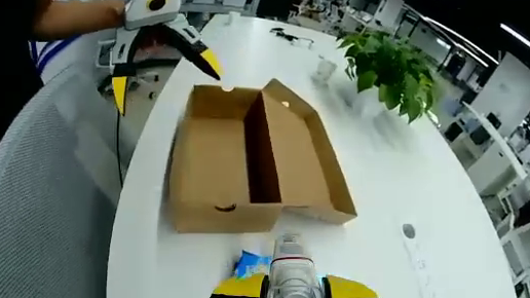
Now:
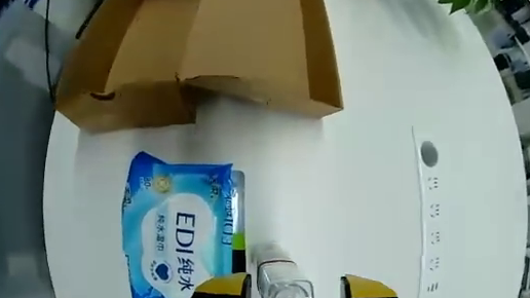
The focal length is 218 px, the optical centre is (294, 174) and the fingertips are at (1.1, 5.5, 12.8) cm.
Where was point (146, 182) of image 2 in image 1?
[250, 269]
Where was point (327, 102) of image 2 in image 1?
[346, 212]
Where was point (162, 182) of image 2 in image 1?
[262, 269]
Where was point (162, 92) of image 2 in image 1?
[268, 211]
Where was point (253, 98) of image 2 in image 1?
[309, 214]
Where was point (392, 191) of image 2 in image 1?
[391, 259]
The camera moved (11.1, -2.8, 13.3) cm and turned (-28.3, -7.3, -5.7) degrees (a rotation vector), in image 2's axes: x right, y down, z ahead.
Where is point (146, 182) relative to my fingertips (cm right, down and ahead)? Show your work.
Same point in image 1: (250, 269)
Lens distortion: too large to triangulate
Depth by eye ≈ 16.8 cm
Right of the camera ≈ -13.7 cm
Down from the camera ≈ 0.7 cm
Offset = (right, down, depth) - fingertips = (-13.7, 0.7, 16.8) - (1.1, 5.5, 12.8) = (-14.8, -4.8, 4.0) cm
If I closed now, would that point be between the fingertips? no
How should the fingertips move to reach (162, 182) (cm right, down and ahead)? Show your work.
Same point in image 1: (262, 269)
Lens distortion: too large to triangulate
Depth by eye ≈ 17.2 cm
Right of the camera ≈ -11.9 cm
Down from the camera ≈ 0.7 cm
Offset = (right, down, depth) - fingertips = (-11.9, 0.7, 17.2) - (1.1, 5.5, 12.8) = (-13.0, -4.8, 4.4) cm
If I closed now, would that point be between the fingertips? no
